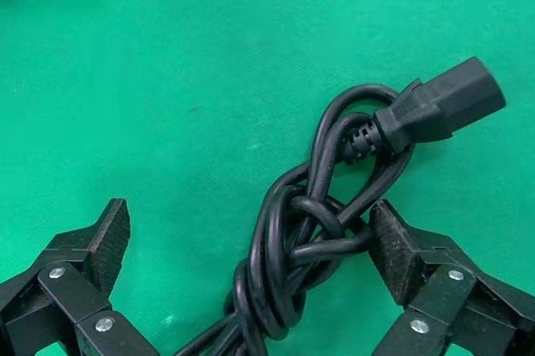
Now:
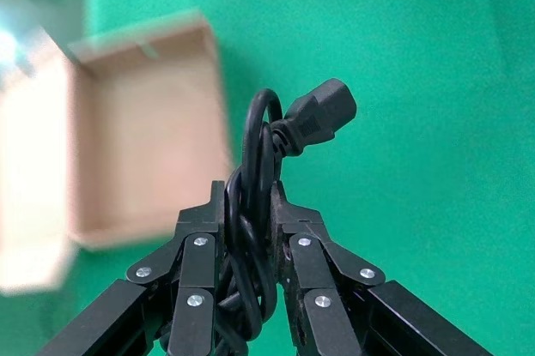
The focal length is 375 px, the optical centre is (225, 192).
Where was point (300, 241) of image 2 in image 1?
on the gripper
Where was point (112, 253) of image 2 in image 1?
out of view
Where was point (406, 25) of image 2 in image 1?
out of view
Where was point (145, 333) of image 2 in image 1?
on the gripper
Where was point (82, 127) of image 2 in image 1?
out of view
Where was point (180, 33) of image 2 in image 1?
out of view
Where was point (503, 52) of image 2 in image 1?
out of view
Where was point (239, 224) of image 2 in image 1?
moved
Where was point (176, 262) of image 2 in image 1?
on the gripper
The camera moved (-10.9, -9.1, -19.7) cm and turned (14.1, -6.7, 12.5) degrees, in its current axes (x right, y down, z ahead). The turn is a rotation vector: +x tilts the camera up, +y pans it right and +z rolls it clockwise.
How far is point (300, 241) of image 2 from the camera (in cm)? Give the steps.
In image 1: it moves with the camera, so can't triangulate
Depth ≈ 12.0 cm
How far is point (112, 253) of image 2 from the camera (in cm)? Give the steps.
In image 1: out of view, so can't triangulate
Depth ≈ 44.4 cm
